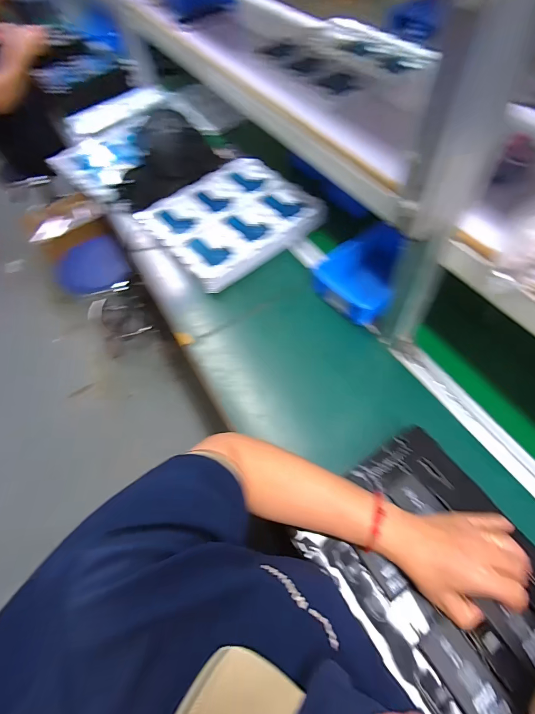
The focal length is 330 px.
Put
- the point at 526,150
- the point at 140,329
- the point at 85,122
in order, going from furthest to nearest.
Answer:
the point at 140,329, the point at 85,122, the point at 526,150

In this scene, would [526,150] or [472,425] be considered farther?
[472,425]

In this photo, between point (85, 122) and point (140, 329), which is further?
point (140, 329)

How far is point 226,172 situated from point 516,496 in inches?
34.20

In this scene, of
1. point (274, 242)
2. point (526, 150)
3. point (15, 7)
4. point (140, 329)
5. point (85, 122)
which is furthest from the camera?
point (15, 7)

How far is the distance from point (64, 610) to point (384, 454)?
1.232ft

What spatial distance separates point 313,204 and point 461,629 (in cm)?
73.9

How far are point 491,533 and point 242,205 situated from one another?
723 mm

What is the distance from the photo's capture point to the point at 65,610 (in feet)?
0.523

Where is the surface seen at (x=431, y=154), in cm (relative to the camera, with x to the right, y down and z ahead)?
(14.1, -17.5, 27.8)

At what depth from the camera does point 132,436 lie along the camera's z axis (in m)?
1.570

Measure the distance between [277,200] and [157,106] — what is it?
2.289 feet

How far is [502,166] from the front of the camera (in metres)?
0.402

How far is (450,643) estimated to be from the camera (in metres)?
0.335

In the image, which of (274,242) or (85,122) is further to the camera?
(85,122)

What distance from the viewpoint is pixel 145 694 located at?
5.79 inches

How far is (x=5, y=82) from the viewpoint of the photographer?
1.127 metres

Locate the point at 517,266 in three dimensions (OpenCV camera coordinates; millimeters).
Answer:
(269, -97, 347)

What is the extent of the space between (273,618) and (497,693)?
27.7cm

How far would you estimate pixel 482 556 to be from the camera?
1.059ft

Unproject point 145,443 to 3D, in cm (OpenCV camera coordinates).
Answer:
(-57.5, 40.5, 158.3)

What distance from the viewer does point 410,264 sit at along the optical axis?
16.76 inches

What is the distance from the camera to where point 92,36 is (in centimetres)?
130.9
